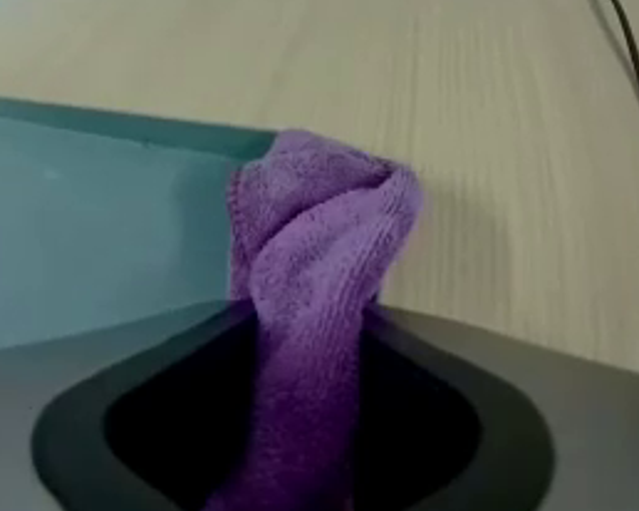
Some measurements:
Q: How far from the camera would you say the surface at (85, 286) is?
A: 5.7 inches.
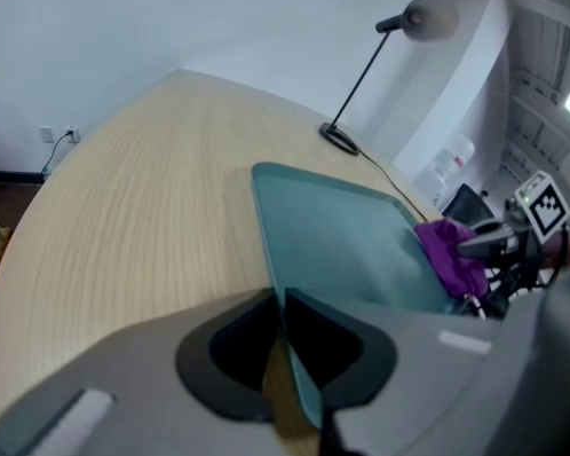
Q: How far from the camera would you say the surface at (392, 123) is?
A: 38.0 inches.
